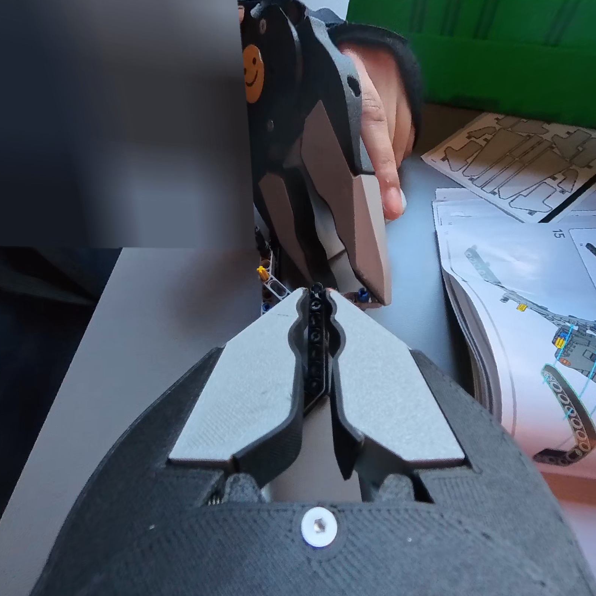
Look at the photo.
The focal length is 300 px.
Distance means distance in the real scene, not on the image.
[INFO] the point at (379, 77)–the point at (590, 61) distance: 0.154 meters
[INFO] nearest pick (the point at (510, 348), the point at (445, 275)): The point at (510, 348)
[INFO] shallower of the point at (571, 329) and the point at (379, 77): The point at (571, 329)
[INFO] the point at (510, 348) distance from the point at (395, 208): 0.089 meters
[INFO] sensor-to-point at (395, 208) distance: 0.163 meters
